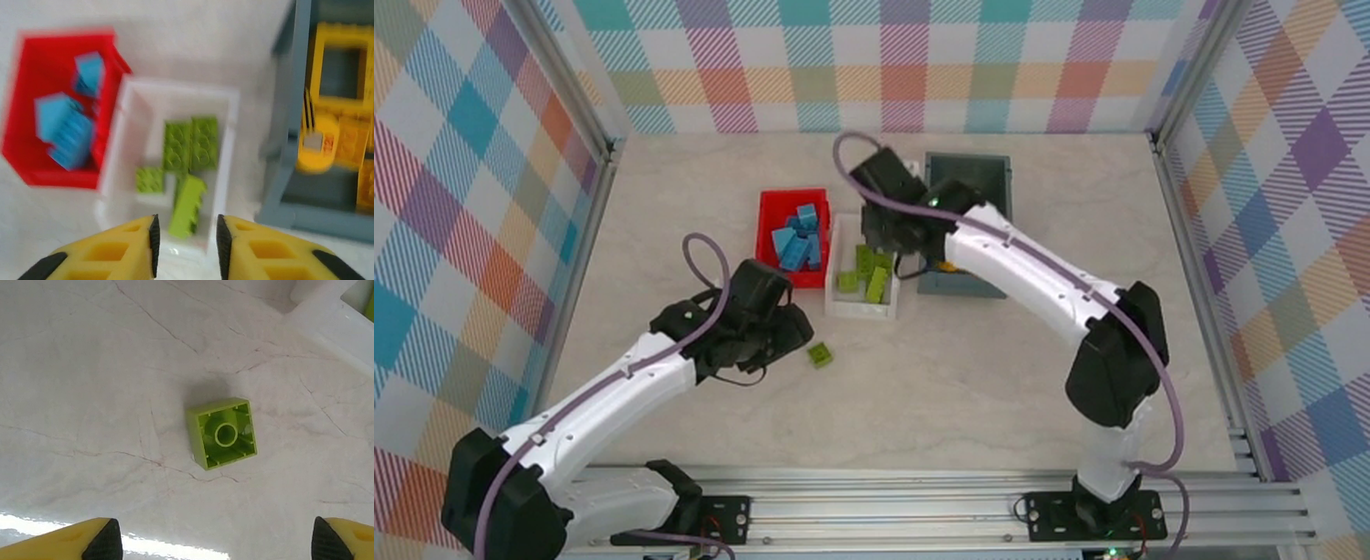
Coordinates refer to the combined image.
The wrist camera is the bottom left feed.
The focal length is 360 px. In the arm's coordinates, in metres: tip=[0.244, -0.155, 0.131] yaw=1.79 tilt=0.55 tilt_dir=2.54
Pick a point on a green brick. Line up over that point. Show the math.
Green brick: at (222, 433)
Spot straight below the gripper: (129, 448)
Gap right in the picture ≈ 0.048 m
Gap up in the picture ≈ 0.008 m
Picture right, in the arm's axes = (cos(yaw), sin(yaw)) = (cos(1.79), sin(1.79)) = (-0.217, 0.976)
Picture up, in the arm's axes = (-sin(yaw), cos(yaw)) = (-0.976, -0.217)
Move = gap right × picture right + gap up × picture up = 0.048 × (-0.217, 0.976) + 0.008 × (-0.976, -0.217) = (-0.018, 0.045) m
Goal = tip + move = (0.244, -0.155) + (-0.018, 0.045) = (0.226, -0.110) m
Length of the move = √((-0.018)² + 0.045²) = 0.048 m
Lined up before moving (within 0.02 m)? 0.048 ≥ 0.02, so no
